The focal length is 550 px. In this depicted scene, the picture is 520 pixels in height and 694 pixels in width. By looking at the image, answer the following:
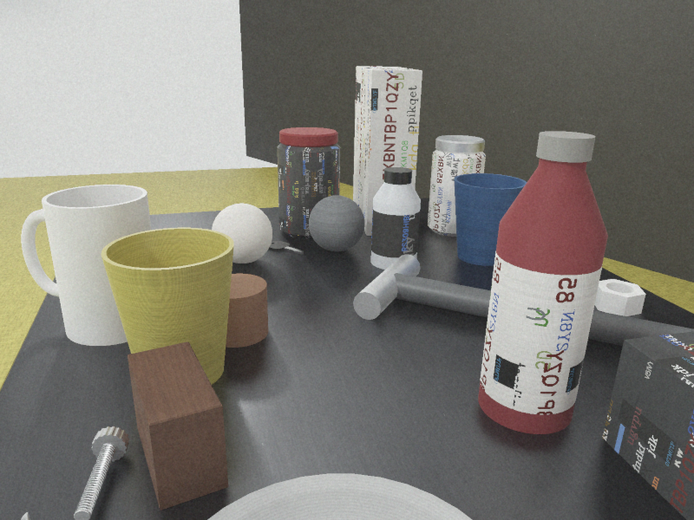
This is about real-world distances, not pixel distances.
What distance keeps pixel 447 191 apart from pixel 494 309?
37.6 cm

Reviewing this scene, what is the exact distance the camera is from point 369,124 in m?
0.68

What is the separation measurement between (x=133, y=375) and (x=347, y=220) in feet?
1.16

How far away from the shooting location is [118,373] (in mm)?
405

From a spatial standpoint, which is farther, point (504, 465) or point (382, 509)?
point (504, 465)

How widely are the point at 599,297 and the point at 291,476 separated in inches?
13.83

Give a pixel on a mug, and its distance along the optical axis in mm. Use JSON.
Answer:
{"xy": [83, 254], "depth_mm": 414}

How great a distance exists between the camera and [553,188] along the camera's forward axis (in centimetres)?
30.9

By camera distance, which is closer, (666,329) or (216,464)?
(216,464)

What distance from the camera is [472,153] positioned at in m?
0.69

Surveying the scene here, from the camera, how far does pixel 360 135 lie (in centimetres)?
75.9

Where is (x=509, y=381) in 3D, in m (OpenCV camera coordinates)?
(0.102, 0.076, 0.345)

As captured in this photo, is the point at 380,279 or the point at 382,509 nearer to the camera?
the point at 382,509

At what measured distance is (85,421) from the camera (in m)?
0.35

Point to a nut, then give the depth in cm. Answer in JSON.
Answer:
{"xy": [618, 300], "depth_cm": 50.7}

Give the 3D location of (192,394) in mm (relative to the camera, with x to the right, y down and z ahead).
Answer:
(-82, 71, 290)

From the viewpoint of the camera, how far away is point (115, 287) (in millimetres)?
351

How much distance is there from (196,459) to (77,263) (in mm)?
208

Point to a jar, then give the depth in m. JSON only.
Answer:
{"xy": [443, 171], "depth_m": 0.695}

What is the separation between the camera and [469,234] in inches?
24.29

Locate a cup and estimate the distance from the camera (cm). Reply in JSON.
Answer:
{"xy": [173, 291], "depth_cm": 34.3}
